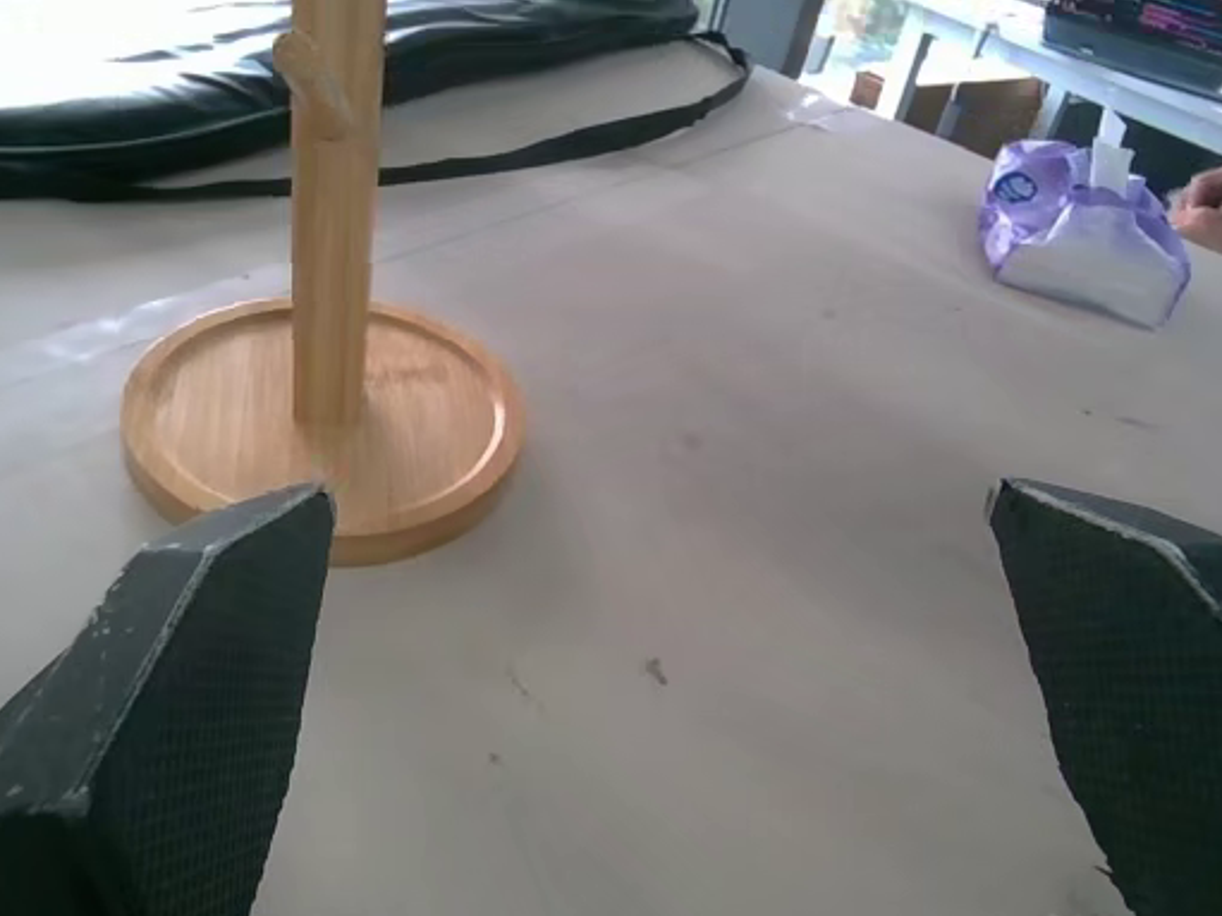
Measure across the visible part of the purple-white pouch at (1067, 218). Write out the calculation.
True size: about 10.6 cm
Edge pixels: (988, 194), (1187, 255)
Apparent size = sqrt((1187 - 988)^2 + (255 - 194)^2) = 208 px
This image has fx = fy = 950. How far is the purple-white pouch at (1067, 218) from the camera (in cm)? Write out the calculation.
Distance from the camera = focal length * true size / apparent size = 950 * 10.6 / 208 = 48.4 cm
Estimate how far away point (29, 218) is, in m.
0.363
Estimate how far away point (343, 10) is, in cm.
21.6
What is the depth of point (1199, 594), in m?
0.068
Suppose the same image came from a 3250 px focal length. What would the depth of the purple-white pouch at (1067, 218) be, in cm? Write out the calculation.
Distance from the camera = focal length * true size / apparent size = 3250 * 10.6 / 208 = 165.6 cm
